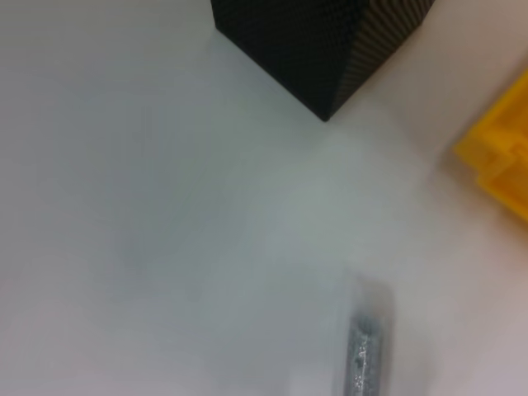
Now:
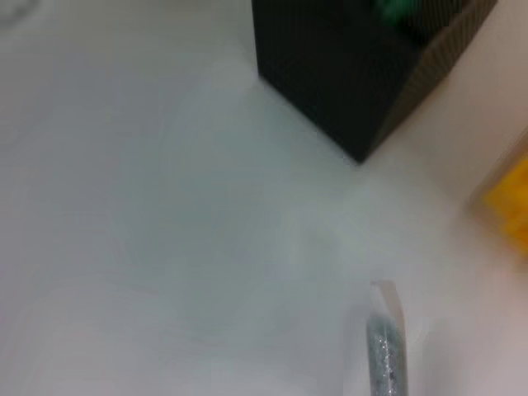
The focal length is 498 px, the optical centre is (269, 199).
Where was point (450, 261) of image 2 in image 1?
[423, 219]
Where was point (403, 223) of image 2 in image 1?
[373, 181]
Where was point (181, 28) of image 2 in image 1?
out of view
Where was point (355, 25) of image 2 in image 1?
out of view
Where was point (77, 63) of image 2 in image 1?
out of view
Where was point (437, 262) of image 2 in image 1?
[410, 221]
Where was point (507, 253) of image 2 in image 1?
[483, 208]
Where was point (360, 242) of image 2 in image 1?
[330, 204]
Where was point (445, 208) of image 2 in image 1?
[418, 163]
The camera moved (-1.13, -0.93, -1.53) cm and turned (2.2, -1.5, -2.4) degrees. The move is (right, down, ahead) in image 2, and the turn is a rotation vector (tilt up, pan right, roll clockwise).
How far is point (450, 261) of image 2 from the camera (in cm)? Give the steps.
Same point in image 1: (423, 219)
Lens distortion: small
Corrected for the turn = (423, 219) rotated by (-2.2, 1.5, 2.4) degrees = (436, 245)
Parallax in y = 245 - 261 = -16 px
Pixels from centre = 245 - 199 = 46 px
Depth = (focal length * move down - pixels from centre * move ahead) / parallax = (498 * (-0.93) - 46 * (-1.53)) / (-16) = (-463.14 - (-70.38)) / (-16) = -392.76 / (-16) = 24.5 cm
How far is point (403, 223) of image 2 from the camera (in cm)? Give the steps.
Same point in image 1: (373, 181)
Lens distortion: small
Corrected for the turn = (373, 181) rotated by (-2.2, 1.5, 2.4) degrees = (387, 205)
Parallax in y = 205 - 223 = -18 px
Pixels from centre = 205 - 199 = 6 px
Depth = (focal length * move down - pixels from centre * move ahead) / parallax = (498 * (-0.93) - 6 * (-1.53)) / (-18) = (-463.14 - (-9.18)) / (-18) = -453.96 / (-18) = 25.2 cm
